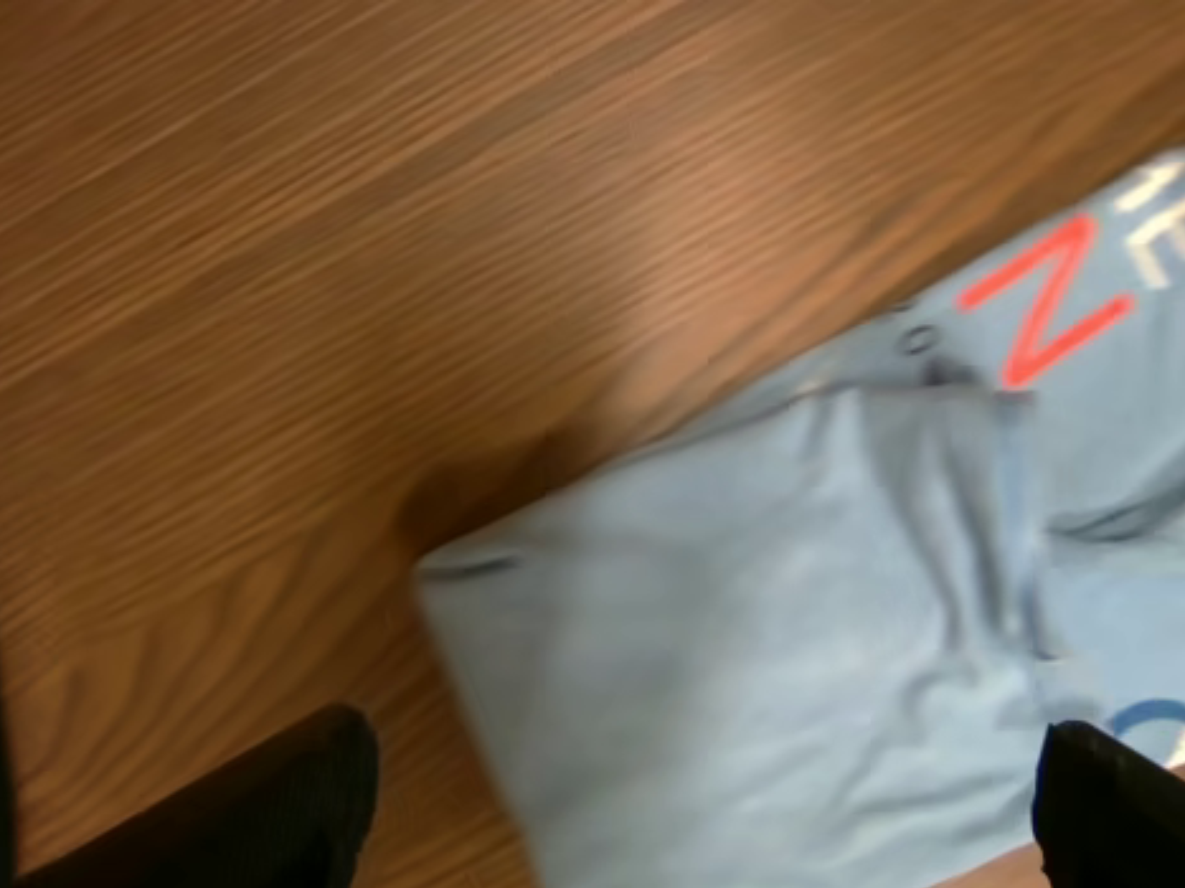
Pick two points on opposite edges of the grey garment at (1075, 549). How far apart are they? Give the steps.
Actual size ≈ 21.0 cm
Opposite edges: (957, 274), (1166, 758)
Size in the image = sqrt((1166 - 957)^2 + (758 - 274)^2) = 527 px
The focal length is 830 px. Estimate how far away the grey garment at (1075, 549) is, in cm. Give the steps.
Depth = focal length * actual size / size in the image = 830 * 21.0 / 527 = 33.1 cm
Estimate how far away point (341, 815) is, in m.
0.088
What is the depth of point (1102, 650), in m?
0.323
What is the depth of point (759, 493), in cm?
30.0
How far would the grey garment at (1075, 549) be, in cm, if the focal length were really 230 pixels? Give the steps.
Depth = focal length * actual size / size in the image = 230 * 21.0 / 527 = 9.2 cm
